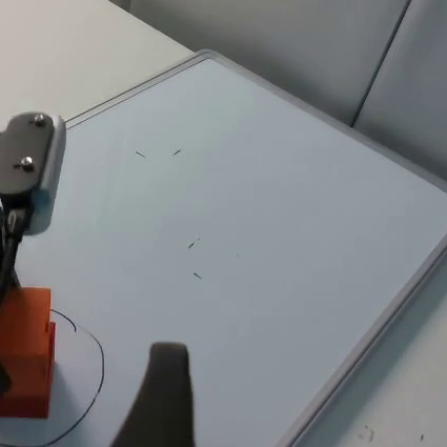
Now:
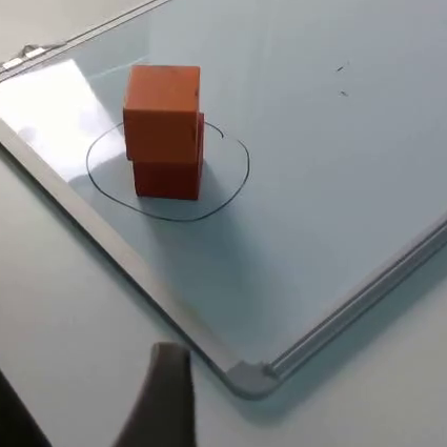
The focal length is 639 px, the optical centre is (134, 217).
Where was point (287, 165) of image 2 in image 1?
[143, 365]
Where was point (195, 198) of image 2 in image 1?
[45, 416]
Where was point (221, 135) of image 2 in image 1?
[73, 327]
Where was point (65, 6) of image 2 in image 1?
out of view
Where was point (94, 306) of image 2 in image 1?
out of view
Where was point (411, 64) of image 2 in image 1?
[256, 239]
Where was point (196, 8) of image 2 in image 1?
hidden
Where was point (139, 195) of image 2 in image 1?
out of view
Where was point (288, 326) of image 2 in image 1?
out of view
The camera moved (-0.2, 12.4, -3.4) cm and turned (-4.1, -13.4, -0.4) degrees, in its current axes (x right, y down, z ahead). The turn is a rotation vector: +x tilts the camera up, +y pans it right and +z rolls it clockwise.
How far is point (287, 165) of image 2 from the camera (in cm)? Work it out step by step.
Match in image 1: (143, 365)
Lens distortion: small
Without the rotation = (143, 365) rotated by (4.1, 13.4, 0.4) degrees = (294, 322)
Parallax in y = 322 − 165 = 157 px
Pixels from centre = 322 − 217 = 105 px
Depth = (focal length × move down − pixels from centre × move ahead) / parallax = (639 × 12.4 − 105 × (-3.4)) / 157 = (7923.6 − (-357)) / 157 = 8280.6 / 157 = 52.7 cm
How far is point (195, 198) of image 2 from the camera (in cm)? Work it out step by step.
Match in image 1: (45, 416)
Lens distortion: small
Without the rotation = (45, 416) rotated by (4.1, 13.4, 0.4) degrees = (194, 366)
Parallax in y = 366 − 198 = 168 px
Pixels from centre = 366 − 217 = 149 px
Depth = (focal length × move down − pixels from centre × move ahead) / parallax = (639 × 12.4 − 149 × (-3.4)) / 168 = (7923.6 − (-506.6)) / 168 = 8430.2 / 168 = 50.2 cm
